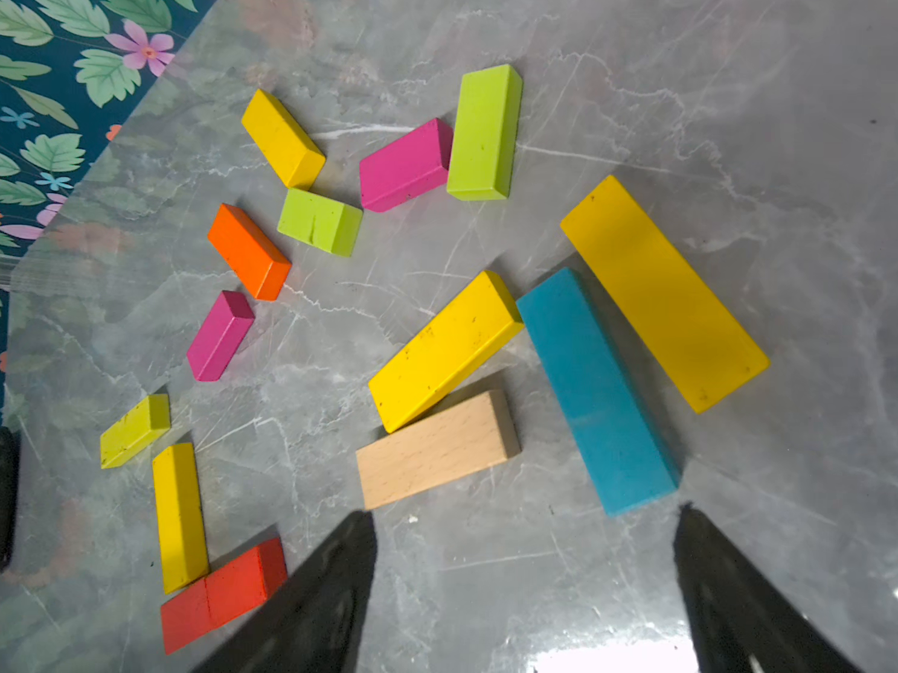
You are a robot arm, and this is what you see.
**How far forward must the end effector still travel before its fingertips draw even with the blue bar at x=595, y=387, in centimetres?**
Approximately 6.8 centimetres

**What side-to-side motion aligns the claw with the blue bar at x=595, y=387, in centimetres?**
Right: 3.4 centimetres

